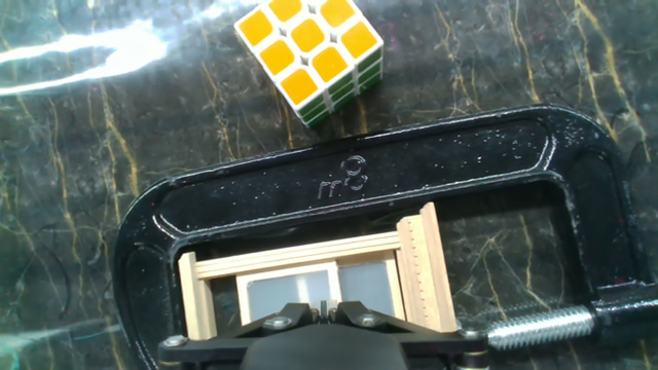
depth from camera for the black cast C-clamp at (432, 154)
about 261 millimeters
Is it the threaded steel screw at (540, 327) or the point at (139, 118) that's closer to the camera?
the threaded steel screw at (540, 327)
The point at (461, 230) is how far from the camera?
about 268 millimeters
Quick check: how far is the grey panes at (288, 294) from the threaded steel screw at (540, 327)?
about 135 millimeters
How far is the grey panes at (288, 294) from me, looking through this camera?
about 265 millimeters
Work out how far the point at (631, 86) is from the camera's viewpoint.
about 265 millimeters
distance camera the point at (340, 125)
about 278 millimeters
